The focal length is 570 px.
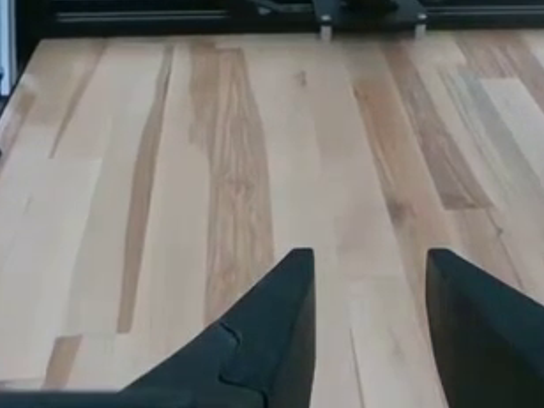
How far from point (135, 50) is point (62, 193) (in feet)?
0.714

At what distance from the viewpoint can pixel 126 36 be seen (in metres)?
0.621

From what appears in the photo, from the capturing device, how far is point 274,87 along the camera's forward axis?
545 mm

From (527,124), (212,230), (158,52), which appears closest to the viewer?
(212,230)

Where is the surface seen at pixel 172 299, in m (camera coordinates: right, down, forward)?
(-0.062, 0.059, 0.371)

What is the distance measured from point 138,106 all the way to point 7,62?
0.442 feet

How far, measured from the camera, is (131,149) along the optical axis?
480mm

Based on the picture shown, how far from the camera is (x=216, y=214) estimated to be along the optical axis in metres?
0.424

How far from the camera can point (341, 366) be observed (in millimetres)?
333

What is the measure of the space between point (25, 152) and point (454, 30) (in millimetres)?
461

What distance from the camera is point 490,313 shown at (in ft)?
0.251

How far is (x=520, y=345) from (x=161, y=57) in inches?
22.19

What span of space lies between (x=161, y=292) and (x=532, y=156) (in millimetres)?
319

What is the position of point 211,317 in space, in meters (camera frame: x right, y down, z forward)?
(-0.036, 0.069, 0.360)

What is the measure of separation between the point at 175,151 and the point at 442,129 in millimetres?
231

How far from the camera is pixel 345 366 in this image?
0.333 metres

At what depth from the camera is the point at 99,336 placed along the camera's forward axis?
1.155ft

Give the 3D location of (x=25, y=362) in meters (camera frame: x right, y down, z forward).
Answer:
(-0.139, 0.089, 0.341)

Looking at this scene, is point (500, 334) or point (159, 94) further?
point (159, 94)

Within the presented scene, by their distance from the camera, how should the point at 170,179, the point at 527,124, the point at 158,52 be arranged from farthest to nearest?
the point at 158,52 > the point at 527,124 > the point at 170,179

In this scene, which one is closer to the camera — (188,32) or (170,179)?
(170,179)

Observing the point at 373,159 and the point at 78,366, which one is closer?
the point at 78,366

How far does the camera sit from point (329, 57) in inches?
23.06
